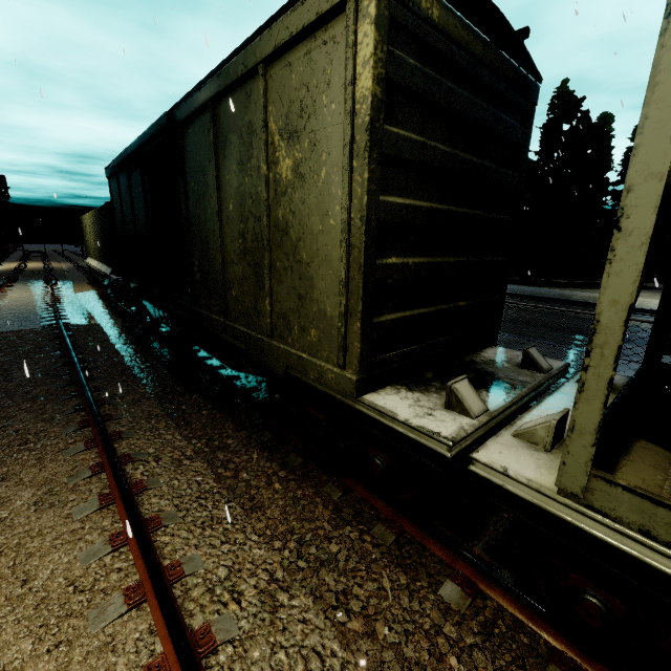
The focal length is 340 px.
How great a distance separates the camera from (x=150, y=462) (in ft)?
14.7

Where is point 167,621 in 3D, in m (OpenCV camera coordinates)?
(-1.21, 2.06, 2.41)

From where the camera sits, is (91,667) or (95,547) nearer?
(91,667)

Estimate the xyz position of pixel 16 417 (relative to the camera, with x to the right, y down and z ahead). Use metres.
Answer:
(-5.22, 1.35, 5.48)

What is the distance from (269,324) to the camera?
4.11m

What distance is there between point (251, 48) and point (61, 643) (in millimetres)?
5432

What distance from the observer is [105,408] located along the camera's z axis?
5.81 m

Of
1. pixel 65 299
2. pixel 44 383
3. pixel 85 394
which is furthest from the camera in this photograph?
pixel 65 299

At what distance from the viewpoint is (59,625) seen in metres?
2.57

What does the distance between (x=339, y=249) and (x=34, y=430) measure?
5.58 metres

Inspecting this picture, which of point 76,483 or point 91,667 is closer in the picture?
point 91,667

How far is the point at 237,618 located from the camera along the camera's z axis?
8.73ft

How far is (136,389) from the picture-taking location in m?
6.79

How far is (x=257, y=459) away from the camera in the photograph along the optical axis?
4598 millimetres

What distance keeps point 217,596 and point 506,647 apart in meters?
2.29

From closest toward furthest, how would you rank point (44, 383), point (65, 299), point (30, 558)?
point (30, 558)
point (44, 383)
point (65, 299)

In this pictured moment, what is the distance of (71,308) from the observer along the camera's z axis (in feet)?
46.1

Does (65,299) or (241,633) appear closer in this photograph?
(241,633)

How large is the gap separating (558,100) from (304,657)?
37422 mm

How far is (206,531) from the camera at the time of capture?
11.4 ft

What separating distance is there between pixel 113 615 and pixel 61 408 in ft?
14.7

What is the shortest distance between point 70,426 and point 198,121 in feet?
16.4

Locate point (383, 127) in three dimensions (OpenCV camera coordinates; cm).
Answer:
(38, -164, 264)
